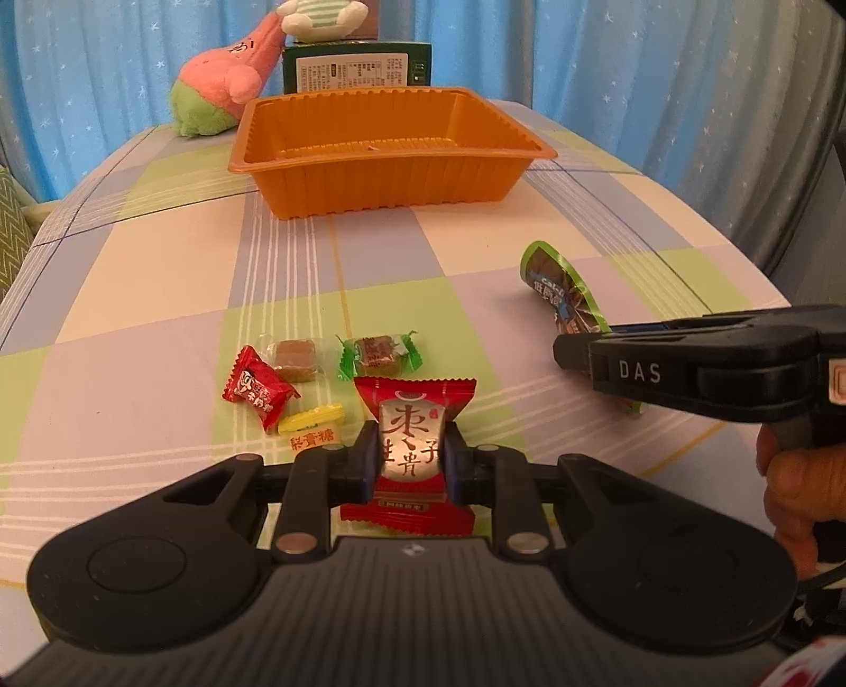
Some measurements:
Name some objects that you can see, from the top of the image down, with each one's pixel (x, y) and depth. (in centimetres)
1. white striped plush toy: [305, 20]; 38.1 cm
2. green box: [337, 65]; 42.6 cm
3. pink plush toy: [210, 93]; 43.0 cm
4. orange plastic tray: [322, 152]; 41.0 cm
5. green wrapped candy: [396, 355]; 19.7 cm
6. clear wrapped brown candy: [295, 361]; 19.5 cm
7. red wrapped candy: [251, 380]; 17.3 cm
8. yellow wrapped candy: [319, 426]; 17.5 cm
9. red wrapped candy: [410, 496]; 13.4 cm

